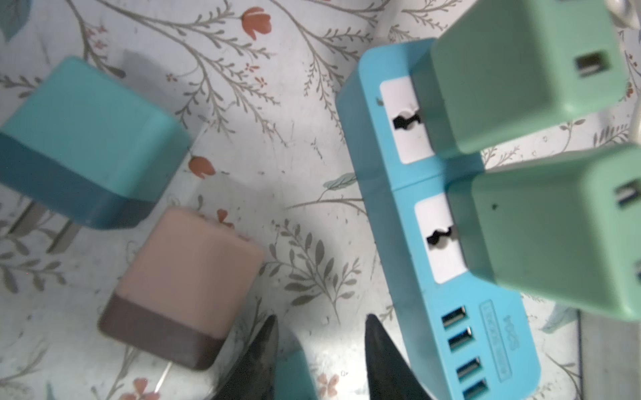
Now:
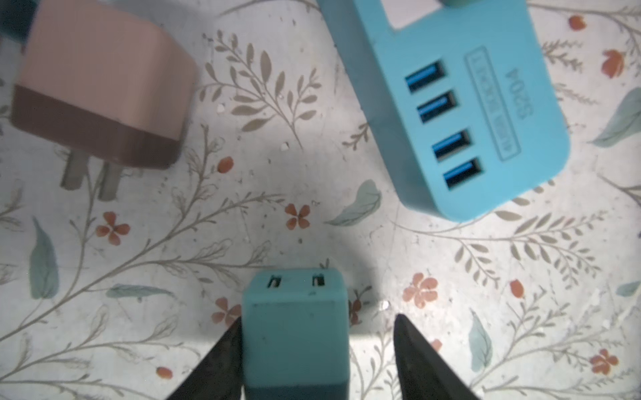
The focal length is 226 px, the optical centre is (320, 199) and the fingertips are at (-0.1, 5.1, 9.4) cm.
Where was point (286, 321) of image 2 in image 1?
out of view
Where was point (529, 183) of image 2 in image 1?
[517, 399]
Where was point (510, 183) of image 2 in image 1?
[506, 399]
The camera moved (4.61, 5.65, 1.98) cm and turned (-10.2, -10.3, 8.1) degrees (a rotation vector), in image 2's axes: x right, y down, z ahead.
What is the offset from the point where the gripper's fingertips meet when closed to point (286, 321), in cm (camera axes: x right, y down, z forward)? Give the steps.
In image 1: out of view, so can't triangulate
Depth ≈ 7.9 cm
Right of the camera ≈ -1.2 cm
Down from the camera ≈ 4.0 cm
From the fingertips = (right, down, depth) − fingertips = (-1.2, 4.0, 7.9) − (-0.1, 5.1, 9.4) = (-1.1, -1.1, -1.5) cm
Is that point where the fingertips would close? maybe
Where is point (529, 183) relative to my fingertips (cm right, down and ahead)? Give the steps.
In image 1: (517, 399)
Lens distortion: small, but non-square pixels can throw off triangulation
Depth ≈ 7.5 cm
Right of the camera = (x − centre x) × depth / focal length = (529 − 320) × 7.5 / 226 = 6.9 cm
Down from the camera = (y − centre y) × depth / focal length = (183 − 199) × 7.5 / 226 = -0.5 cm
From the fingertips = (right, down, depth) − fingertips = (6.9, -0.5, 7.5) − (-0.1, 5.1, 9.4) = (7.0, -5.6, -1.9) cm
Is that point where the fingertips would close? no
